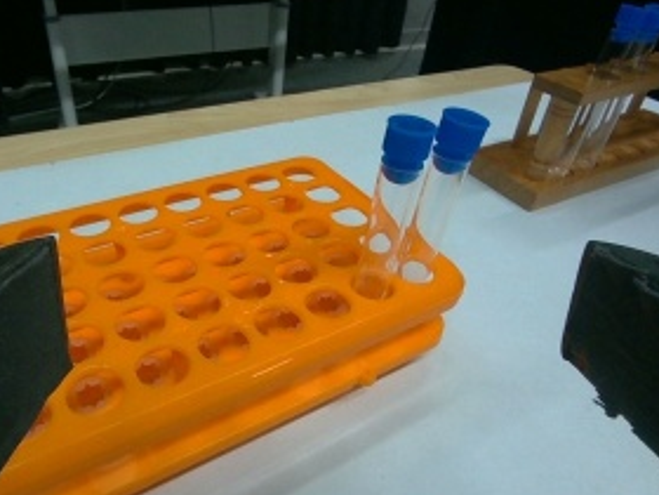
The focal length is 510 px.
### Quick one: depth of the orange rack at column 227, row 333?
a: 19 cm
b: 137 cm
c: 36 cm
d: 70 cm
a: 19 cm

### what depth is the blue-capped test tube at column 410, row 133 at
a: 4 cm
b: 8 cm
c: 34 cm
d: 16 cm
d: 16 cm

### Estimate, in the real 3D scene, the distance from the blue-capped test tube at column 410, row 133 to the wooden rack at column 655, row 140.
a: 9 cm
b: 39 cm
c: 81 cm
d: 19 cm
b: 39 cm

